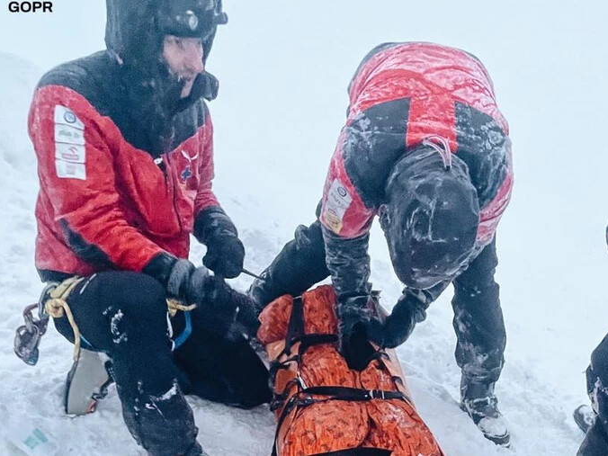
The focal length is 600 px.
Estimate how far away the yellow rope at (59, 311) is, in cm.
216.8
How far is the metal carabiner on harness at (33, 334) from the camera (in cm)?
234.4
